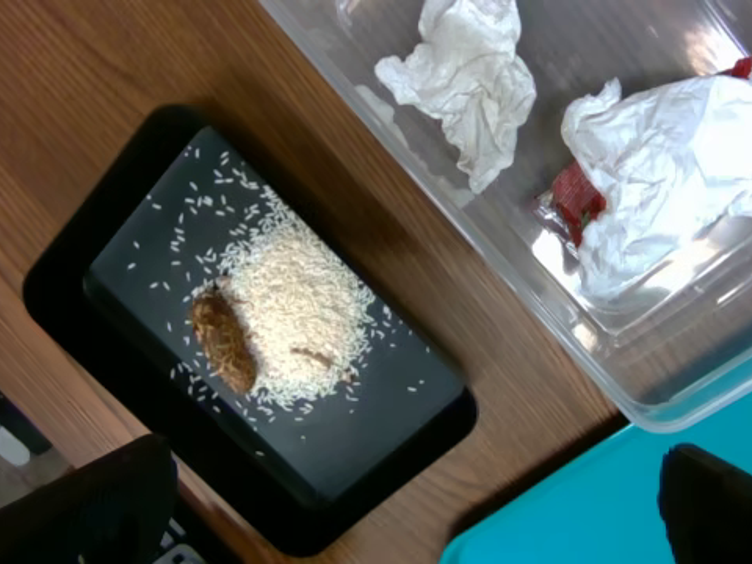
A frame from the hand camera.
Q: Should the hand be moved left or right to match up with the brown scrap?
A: My answer: left.
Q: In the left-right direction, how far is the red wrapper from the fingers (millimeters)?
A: Around 84 mm to the right.
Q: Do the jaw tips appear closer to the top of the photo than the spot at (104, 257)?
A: No.
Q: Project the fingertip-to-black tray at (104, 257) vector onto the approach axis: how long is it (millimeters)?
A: 259 mm from the fingertips.
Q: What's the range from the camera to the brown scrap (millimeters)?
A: I'd say 345 mm.
